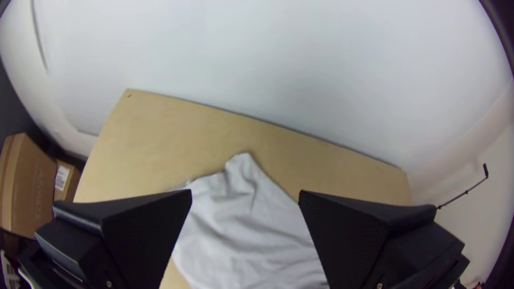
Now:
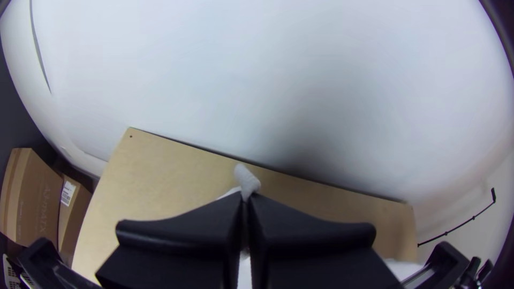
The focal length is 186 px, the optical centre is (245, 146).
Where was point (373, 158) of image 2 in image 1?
[365, 113]
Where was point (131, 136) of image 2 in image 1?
[129, 96]
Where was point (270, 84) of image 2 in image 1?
[267, 33]
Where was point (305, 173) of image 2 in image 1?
[300, 129]
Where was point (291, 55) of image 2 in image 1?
[285, 7]
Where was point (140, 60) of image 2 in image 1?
[146, 17]
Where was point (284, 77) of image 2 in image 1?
[279, 27]
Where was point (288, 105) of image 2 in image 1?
[283, 54]
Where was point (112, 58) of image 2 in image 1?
[117, 18]
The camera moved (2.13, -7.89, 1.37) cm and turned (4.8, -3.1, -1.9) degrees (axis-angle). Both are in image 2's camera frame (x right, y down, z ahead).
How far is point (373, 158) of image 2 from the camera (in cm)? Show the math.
Match in image 1: (365, 113)
Lens distortion: too large to triangulate
Estimated depth ~ 42.2 cm
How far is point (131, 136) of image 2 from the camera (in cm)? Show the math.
Match in image 1: (129, 96)
Lens distortion: too large to triangulate
Estimated depth ~ 41.6 cm
